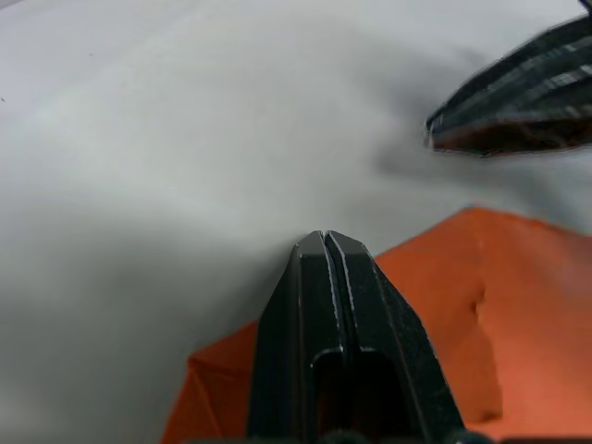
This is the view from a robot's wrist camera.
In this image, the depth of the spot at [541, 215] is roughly 11.8 cm.
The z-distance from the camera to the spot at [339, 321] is 6.2 cm.
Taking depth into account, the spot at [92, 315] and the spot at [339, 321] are 5.7 cm apart.
